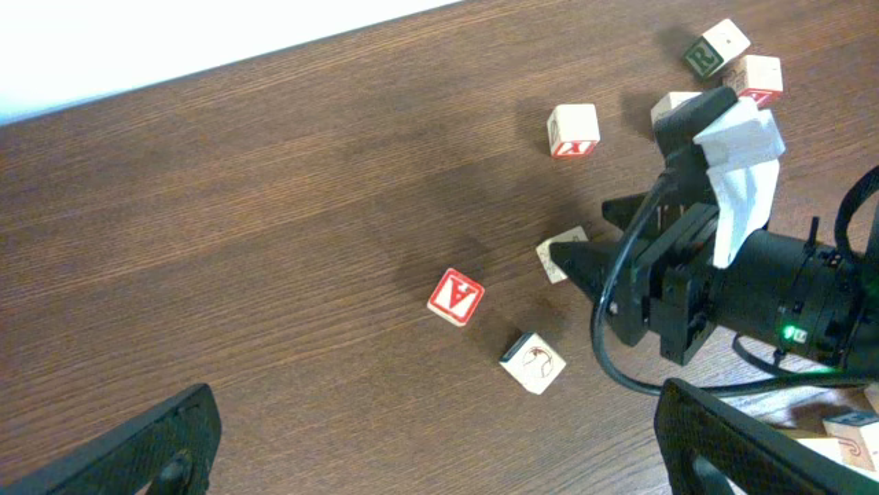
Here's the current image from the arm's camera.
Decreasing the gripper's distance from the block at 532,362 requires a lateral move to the right.
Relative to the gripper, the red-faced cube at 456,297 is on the right.
